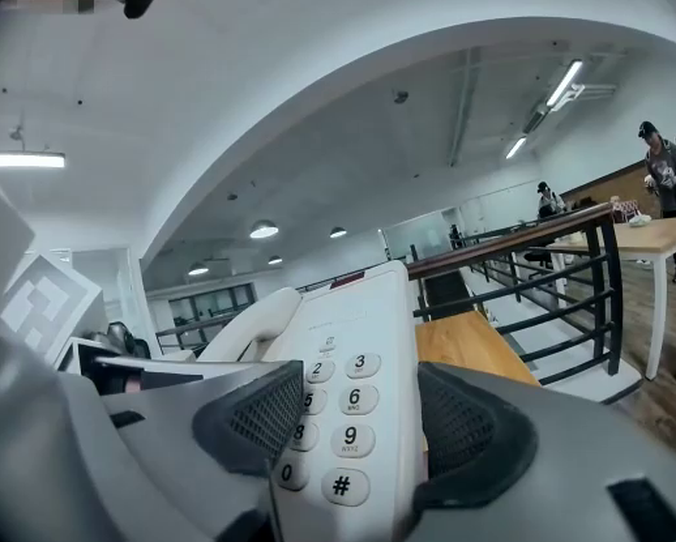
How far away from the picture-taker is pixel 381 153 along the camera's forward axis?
4008 mm

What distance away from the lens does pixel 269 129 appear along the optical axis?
119.5cm

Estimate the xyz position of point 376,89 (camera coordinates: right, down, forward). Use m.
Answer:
(0.511, -2.737, 2.274)

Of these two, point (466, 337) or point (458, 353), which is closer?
point (458, 353)

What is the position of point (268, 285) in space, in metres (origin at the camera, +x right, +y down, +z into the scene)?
(-2.620, 0.541, 7.255)

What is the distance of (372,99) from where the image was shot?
2484mm

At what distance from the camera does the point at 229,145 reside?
1243 mm

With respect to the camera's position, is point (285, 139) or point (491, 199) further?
point (491, 199)

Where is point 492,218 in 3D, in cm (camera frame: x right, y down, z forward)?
(490.9, -166.9, 504.7)

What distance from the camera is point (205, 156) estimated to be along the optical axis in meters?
1.407

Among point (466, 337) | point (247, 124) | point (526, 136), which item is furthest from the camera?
point (526, 136)

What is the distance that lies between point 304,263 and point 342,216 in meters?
2.278

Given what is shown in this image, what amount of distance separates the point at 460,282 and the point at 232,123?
20.351ft

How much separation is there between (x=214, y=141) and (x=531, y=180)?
7992 millimetres

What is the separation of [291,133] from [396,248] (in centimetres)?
501.7

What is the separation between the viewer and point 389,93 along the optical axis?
237.1cm

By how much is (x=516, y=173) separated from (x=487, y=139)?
1.949m

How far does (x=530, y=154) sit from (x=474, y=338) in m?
7.926

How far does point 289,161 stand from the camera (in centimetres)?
356.3

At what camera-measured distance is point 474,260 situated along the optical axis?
70.5 centimetres

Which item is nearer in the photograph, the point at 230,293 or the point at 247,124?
the point at 247,124

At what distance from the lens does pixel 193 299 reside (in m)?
5.930

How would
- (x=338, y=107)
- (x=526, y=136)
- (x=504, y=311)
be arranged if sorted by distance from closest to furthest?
(x=504, y=311)
(x=338, y=107)
(x=526, y=136)
